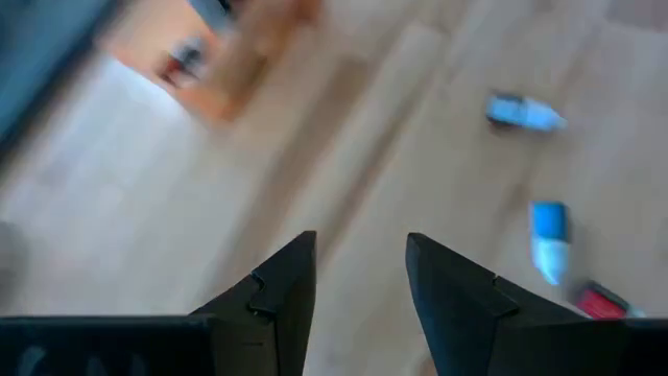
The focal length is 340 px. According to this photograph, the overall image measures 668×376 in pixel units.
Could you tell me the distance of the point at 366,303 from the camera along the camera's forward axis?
24.2 cm

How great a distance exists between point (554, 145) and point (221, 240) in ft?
0.887

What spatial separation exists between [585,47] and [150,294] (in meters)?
0.406

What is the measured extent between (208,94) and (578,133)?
283mm

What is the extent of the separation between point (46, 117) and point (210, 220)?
28.3cm

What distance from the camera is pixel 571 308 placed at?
0.684 feet

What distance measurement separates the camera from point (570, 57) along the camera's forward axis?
259 mm

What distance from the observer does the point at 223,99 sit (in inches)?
11.44

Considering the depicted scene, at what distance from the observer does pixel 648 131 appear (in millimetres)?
229

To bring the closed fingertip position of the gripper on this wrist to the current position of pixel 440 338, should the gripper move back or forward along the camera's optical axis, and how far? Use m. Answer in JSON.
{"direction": "back", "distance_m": 0.028}

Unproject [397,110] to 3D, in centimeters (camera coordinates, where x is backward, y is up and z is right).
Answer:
(-28.4, 6.8, 5.1)

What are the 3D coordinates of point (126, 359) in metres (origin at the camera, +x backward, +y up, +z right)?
(-0.035, -0.018, -0.022)

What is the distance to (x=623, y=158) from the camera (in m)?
0.227

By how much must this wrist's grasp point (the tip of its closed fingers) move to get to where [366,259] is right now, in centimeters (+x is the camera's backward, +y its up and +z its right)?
(-14.2, -3.2, 1.2)

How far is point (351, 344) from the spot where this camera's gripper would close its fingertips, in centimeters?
15.4

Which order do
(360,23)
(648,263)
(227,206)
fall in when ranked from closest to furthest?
(648,263) < (227,206) < (360,23)

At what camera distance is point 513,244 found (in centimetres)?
22.9

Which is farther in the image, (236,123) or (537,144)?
(236,123)

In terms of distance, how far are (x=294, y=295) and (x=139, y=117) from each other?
37.0cm

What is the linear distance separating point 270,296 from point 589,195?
24.4 centimetres

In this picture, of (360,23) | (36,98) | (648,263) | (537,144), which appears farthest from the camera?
(36,98)

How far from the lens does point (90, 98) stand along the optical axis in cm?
39.2

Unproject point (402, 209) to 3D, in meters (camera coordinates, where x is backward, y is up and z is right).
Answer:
(-0.256, -0.014, 0.050)

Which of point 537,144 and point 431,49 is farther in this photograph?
point 431,49

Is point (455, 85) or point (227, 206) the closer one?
point (455, 85)

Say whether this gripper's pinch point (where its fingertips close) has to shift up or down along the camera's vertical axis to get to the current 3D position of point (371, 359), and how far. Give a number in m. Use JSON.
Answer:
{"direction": "down", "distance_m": 0.096}

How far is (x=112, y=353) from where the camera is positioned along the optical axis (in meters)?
0.035
